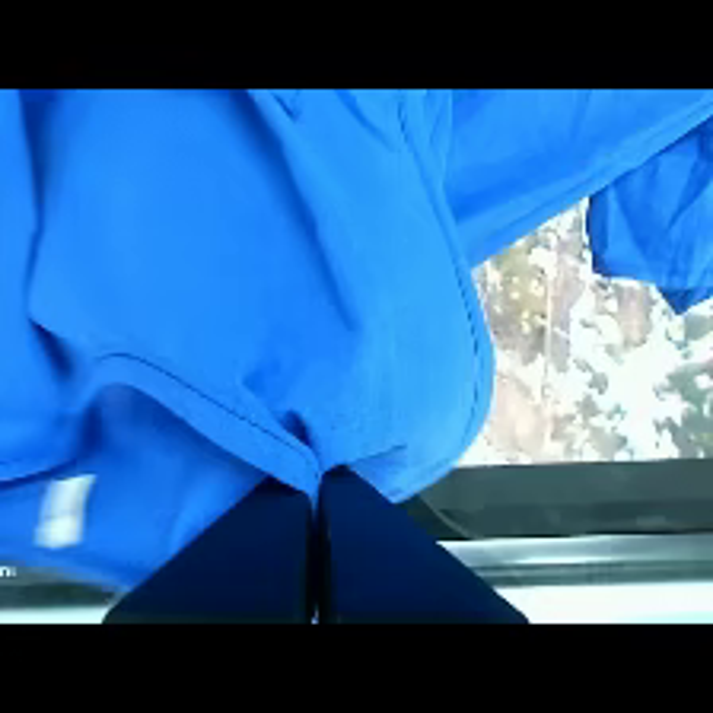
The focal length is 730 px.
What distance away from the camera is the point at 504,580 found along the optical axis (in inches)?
13.13

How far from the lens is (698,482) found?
0.326 meters
